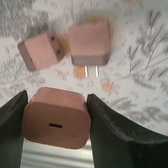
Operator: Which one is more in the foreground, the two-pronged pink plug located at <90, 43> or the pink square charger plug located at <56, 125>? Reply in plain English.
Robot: The pink square charger plug is the nearer one.
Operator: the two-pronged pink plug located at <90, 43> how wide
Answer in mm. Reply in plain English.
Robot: About 46 mm across.
